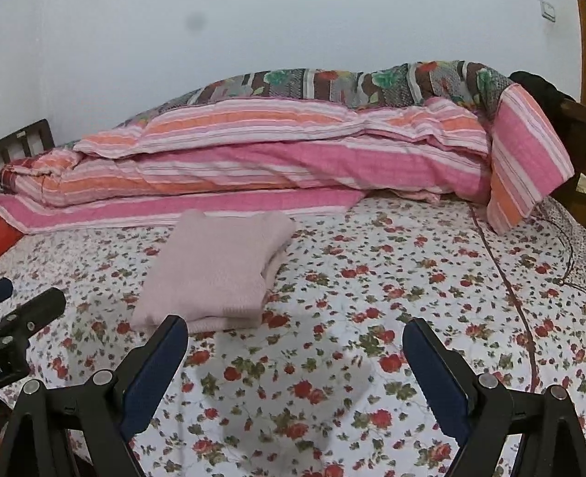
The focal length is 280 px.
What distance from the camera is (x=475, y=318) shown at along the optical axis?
30.0 centimetres

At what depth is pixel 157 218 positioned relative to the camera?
60.6cm

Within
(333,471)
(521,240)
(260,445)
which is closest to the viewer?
(333,471)

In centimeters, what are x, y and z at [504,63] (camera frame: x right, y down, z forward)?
(71.0, -59.4, 62.2)

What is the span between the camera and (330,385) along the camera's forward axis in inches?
10.23

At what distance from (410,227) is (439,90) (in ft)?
1.15

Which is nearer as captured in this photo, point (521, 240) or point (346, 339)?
point (346, 339)

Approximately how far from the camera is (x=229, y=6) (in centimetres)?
64.9

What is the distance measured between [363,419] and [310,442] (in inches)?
2.20

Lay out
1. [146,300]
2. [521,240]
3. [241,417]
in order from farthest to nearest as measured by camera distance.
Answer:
[521,240]
[146,300]
[241,417]

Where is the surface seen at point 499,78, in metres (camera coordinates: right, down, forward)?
(0.450, -0.353, 0.425)

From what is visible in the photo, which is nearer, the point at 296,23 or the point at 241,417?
the point at 241,417

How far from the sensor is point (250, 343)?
308mm

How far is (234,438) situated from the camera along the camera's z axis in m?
0.22

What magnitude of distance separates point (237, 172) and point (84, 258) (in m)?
0.39

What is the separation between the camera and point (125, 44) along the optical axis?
0.73 metres

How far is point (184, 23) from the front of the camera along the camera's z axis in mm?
690

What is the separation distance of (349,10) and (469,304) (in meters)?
0.80

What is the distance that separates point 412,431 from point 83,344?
431 mm

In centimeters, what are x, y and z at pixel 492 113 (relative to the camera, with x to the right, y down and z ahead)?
(44.1, -28.0, 47.1)

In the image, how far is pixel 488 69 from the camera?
0.44m

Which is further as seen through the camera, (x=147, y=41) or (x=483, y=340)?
(x=147, y=41)

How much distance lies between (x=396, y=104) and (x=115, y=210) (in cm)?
77.2
